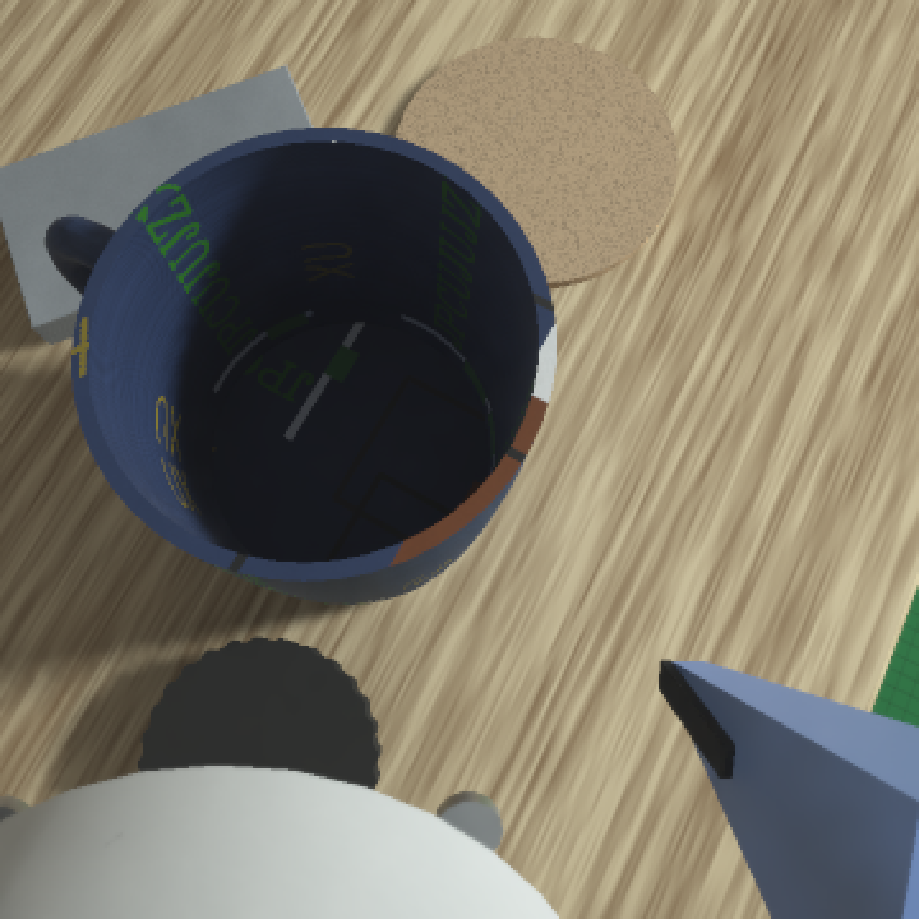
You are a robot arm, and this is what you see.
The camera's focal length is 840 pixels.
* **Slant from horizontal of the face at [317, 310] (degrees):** 86°
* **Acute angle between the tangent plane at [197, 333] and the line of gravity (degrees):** 3°
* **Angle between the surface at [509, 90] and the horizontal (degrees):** 0°
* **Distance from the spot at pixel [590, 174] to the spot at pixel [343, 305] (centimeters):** 9.2 cm
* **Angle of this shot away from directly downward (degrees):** 15°
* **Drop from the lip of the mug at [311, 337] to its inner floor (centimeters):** 8.1 cm
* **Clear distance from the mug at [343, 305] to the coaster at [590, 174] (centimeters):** 2.7 cm
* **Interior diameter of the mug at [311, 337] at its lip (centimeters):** 8.6 cm
